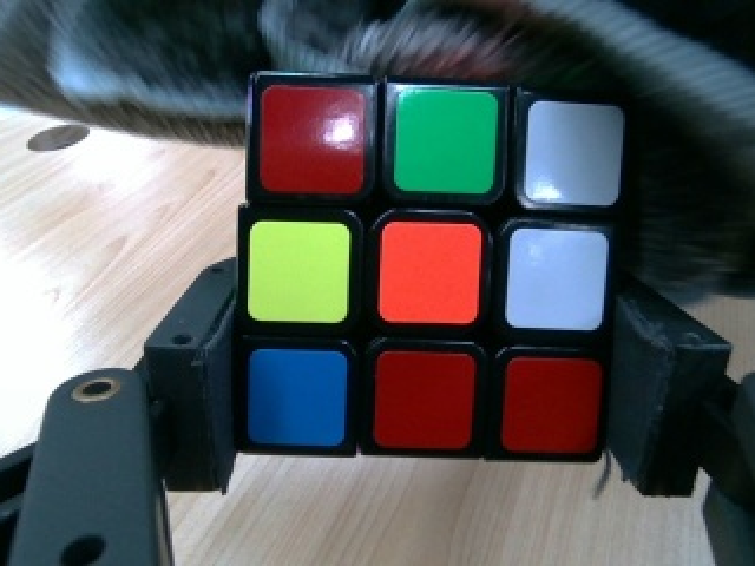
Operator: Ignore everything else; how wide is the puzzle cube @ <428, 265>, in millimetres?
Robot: 61 millimetres
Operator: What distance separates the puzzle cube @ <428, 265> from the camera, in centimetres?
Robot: 8.3 centimetres
